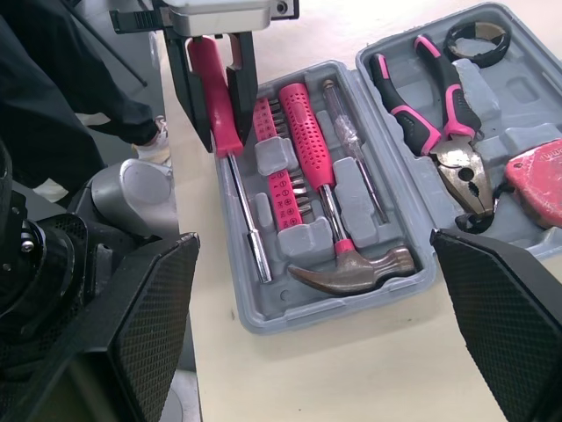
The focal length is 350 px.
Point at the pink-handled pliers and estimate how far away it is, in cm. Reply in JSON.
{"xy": [457, 160], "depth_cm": 21.7}
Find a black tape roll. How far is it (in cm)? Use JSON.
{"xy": [488, 31], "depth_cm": 26.4}
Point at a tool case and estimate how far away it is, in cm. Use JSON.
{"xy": [525, 81], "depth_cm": 24.0}
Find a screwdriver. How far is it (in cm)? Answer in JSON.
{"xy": [346, 131], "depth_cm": 24.7}
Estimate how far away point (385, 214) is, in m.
0.217
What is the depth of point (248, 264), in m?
0.226
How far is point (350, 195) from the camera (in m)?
0.225
